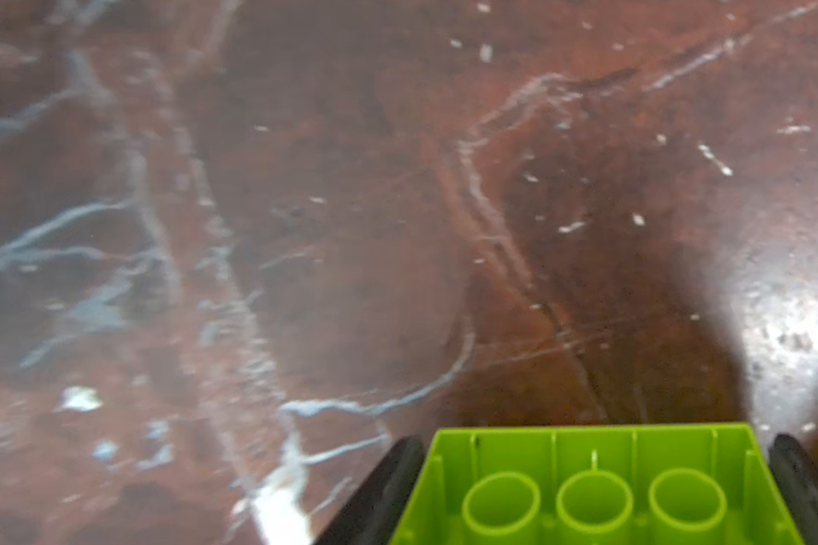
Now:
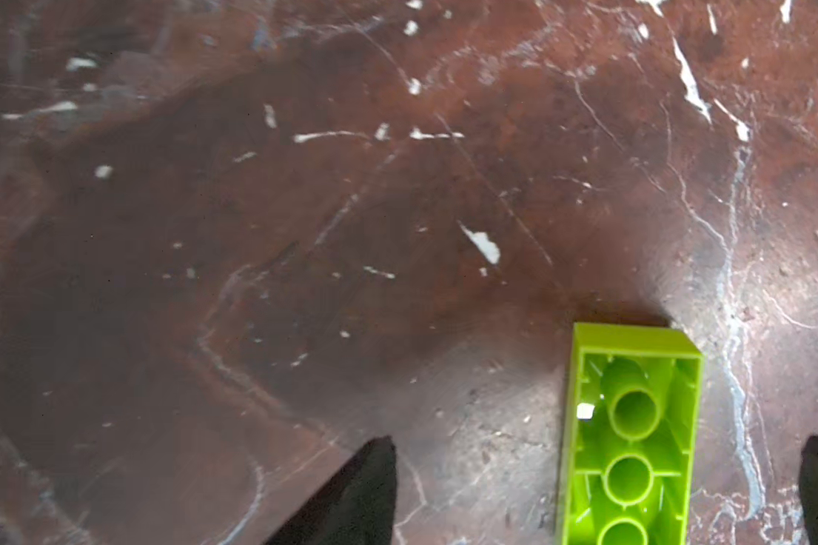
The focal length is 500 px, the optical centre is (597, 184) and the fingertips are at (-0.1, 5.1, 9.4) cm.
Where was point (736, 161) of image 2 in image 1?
out of view
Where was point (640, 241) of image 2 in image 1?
out of view
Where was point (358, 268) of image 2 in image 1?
[692, 143]
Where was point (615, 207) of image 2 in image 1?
out of view
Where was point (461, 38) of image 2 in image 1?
out of view
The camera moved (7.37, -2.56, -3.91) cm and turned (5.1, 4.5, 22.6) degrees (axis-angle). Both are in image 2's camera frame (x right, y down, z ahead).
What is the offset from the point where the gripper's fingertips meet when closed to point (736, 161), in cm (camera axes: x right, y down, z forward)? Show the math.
Match in image 1: out of view, so can't triangulate
Estimated depth ≈ 14.9 cm
Right of the camera = (x - centre x) · depth / focal length = (736 - 597) · 14.9 / 500 = 4.1 cm
Down from the camera = (y - centre y) · depth / focal length = (161 - 184) · 14.9 / 500 = -0.7 cm
Offset = (right, down, depth) - fingertips = (4.1, -0.7, 14.9) - (-0.1, 5.1, 9.4) = (4.2, -5.8, 5.5) cm
Between the fingers? no
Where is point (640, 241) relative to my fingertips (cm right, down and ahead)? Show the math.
Match in image 1: out of view, so can't triangulate
Estimated depth ≈ 14.7 cm
Right of the camera = (x - centre x) · depth / focal length = (640 - 597) · 14.7 / 500 = 1.3 cm
Down from the camera = (y - centre y) · depth / focal length = (241 - 184) · 14.7 / 500 = 1.7 cm
Offset = (right, down, depth) - fingertips = (1.3, 1.7, 14.7) - (-0.1, 5.1, 9.4) = (1.4, -3.4, 5.3) cm
Between the fingers? no
